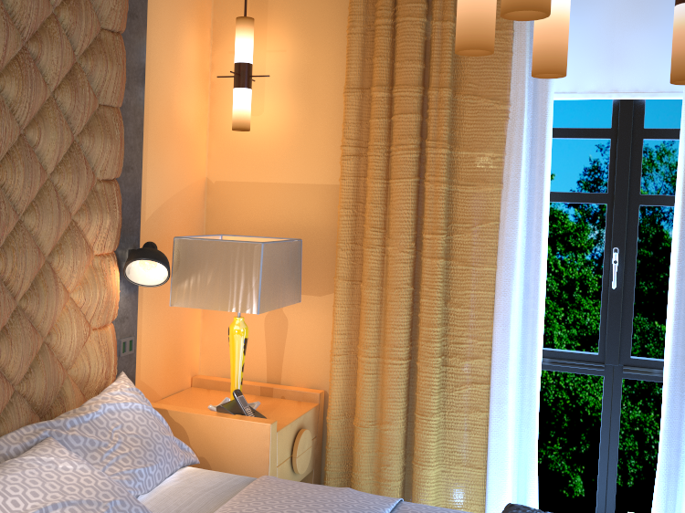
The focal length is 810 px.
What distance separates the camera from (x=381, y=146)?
11.9 ft

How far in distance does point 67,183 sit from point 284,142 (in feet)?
4.40

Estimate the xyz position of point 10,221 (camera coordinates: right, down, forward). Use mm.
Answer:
(-1092, -115, 2613)

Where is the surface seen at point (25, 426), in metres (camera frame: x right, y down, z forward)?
(-1.08, 0.58, 2.73)

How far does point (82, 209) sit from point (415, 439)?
1758mm

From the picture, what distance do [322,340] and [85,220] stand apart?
1407 mm

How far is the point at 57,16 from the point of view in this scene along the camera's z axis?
2.81 meters

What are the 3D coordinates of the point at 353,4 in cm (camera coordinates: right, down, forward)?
(5, -114, 364)

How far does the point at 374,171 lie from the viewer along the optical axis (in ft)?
11.9

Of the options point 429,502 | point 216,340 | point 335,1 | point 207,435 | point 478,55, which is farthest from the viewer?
point 216,340

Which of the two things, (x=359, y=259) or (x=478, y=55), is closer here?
(x=478, y=55)

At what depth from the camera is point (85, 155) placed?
9.94ft

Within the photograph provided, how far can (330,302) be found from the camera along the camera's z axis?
3.96 m

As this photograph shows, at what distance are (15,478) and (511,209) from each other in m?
2.22

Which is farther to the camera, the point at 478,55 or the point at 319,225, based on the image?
the point at 319,225

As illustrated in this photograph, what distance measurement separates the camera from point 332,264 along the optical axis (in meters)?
3.94

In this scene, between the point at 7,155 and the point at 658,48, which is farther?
the point at 658,48

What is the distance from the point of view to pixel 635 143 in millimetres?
3742

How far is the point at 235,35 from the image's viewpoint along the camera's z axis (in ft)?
13.3

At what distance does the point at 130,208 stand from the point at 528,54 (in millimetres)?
1817

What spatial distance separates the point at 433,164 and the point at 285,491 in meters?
1.54

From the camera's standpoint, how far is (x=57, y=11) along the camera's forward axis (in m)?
2.81

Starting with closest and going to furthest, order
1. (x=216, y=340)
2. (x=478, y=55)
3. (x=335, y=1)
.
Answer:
(x=478, y=55)
(x=335, y=1)
(x=216, y=340)
